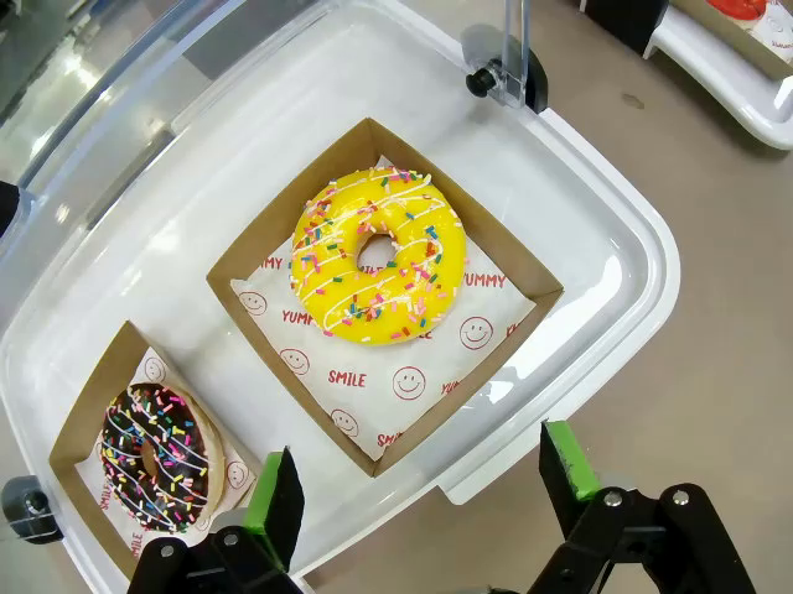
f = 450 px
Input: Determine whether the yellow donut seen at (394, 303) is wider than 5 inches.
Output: No
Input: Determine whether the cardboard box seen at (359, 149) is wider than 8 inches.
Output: No
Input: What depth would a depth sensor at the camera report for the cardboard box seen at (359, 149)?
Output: The camera is 9.5 inches from the cardboard box seen at (359, 149).
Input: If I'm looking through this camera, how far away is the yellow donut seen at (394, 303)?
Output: Looks like 8.3 inches.
